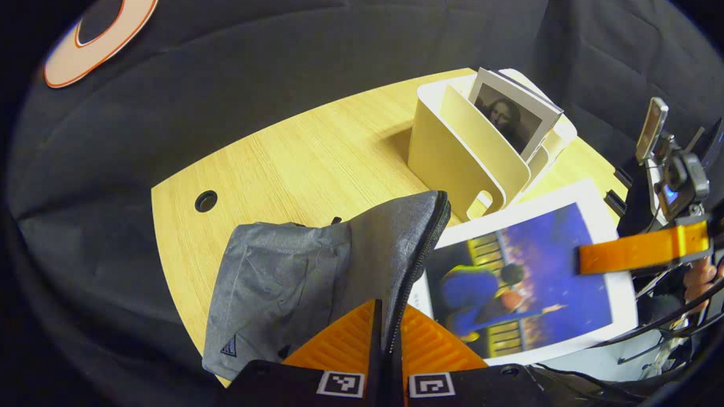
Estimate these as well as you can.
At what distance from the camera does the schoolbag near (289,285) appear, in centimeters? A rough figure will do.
Somewhere near 34 cm.
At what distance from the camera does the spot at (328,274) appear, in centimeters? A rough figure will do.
Somewhere near 35 cm.
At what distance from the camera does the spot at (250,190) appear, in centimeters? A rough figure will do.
Somewhere near 49 cm.
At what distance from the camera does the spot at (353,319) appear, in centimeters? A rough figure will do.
Somewhere near 12 cm.
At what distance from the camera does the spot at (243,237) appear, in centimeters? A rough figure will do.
Somewhere near 39 cm.
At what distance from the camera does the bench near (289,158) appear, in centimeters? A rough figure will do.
Somewhere near 54 cm.
